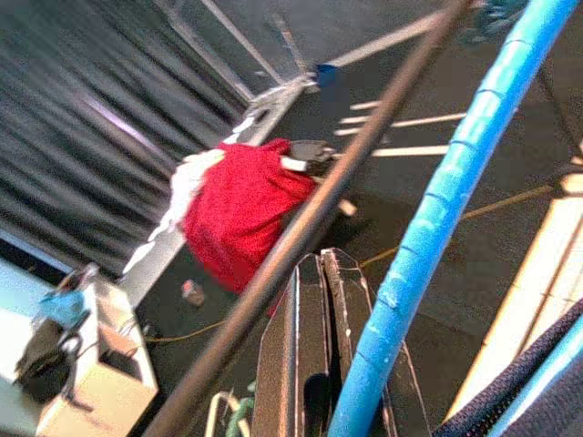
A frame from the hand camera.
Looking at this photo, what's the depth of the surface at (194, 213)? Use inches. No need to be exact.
61 inches
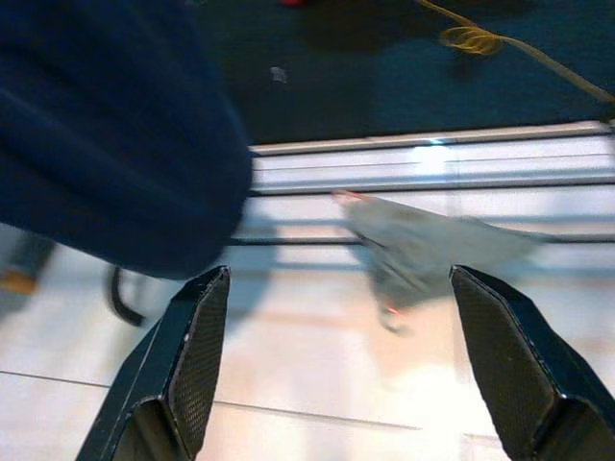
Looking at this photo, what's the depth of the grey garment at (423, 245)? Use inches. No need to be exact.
26 inches
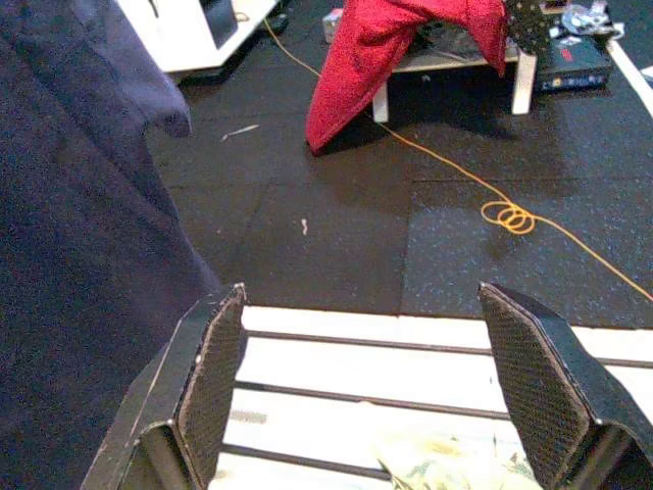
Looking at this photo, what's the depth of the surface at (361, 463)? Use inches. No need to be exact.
28 inches
